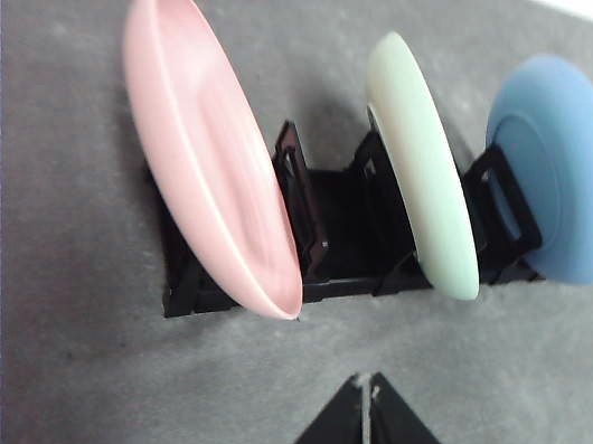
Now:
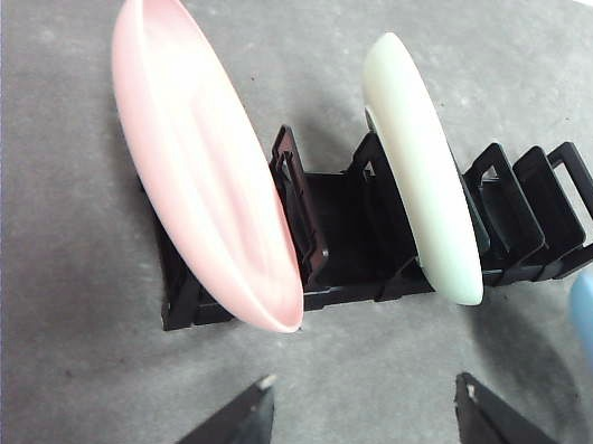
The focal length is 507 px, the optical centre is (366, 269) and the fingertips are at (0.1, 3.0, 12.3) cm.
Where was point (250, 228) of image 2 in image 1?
[251, 219]
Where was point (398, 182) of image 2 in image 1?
[399, 181]
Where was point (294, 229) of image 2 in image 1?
[295, 221]
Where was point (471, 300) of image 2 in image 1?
[469, 296]
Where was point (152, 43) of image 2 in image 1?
[165, 41]
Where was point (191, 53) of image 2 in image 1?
[201, 51]
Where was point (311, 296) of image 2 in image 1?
[310, 288]
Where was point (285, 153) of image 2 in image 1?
[288, 148]
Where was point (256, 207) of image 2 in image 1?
[258, 199]
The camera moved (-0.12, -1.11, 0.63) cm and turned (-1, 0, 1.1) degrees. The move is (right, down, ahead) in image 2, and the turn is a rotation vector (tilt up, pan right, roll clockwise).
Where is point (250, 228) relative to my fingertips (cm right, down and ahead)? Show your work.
Match in image 1: (251, 219)
Lens distortion: small
With the camera's turn undone = (251, 219) rotated by (1, 0, -1.1) degrees = (250, 212)
Disparity in y = 212 - 228 = -16 px
Pixels from centre = 212 - 269 = -57 px
Depth = (focal length * move down - pixels from centre * move ahead) / disparity = (507 * (-1.11) - (-57) * 0.63) / (-16) = (-562.77 - (-35.91)) / (-16) = -526.86 / (-16) = 32.9 cm
Right of the camera = (x - centre x) * depth / focal length = (250 - 366) * 32.9 / 507 = -7.5 cm
Down from the camera = (y - centre y) * depth / focal length = (228 - 269) * 32.9 / 507 = -2.7 cm
From the fingertips = (right, down, depth) - fingertips = (-7.5, -2.7, 32.9) - (0.1, 3.0, 12.3) = (-7.6, -5.7, 20.6) cm
Would closing now pinch that exact spot? no
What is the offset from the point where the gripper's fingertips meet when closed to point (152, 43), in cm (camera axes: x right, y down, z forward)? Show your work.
Match in image 1: (165, 41)
Lens distortion: small
With the camera's turn undone = (165, 41) rotated by (1, 0, -1.1) degrees = (159, 34)
Disparity in y = 34 - 43 = -9 px, too small to triangulate
Estimated depth ≈ 26.4 cm
Right of the camera = (x - centre x) * depth / focal length = (152 - 366) * 26.4 / 507 = -11.1 cm
Down from the camera = (y - centre y) * depth / focal length = (43 - 269) * 26.4 / 507 = -11.8 cm
From the fingertips = (right, down, depth) - fingertips = (-11.1, -11.8, 26.4) - (0.1, 3.0, 12.3) = (-11.2, -14.8, 14.1) cm
Would closing now pinch that exact spot? no
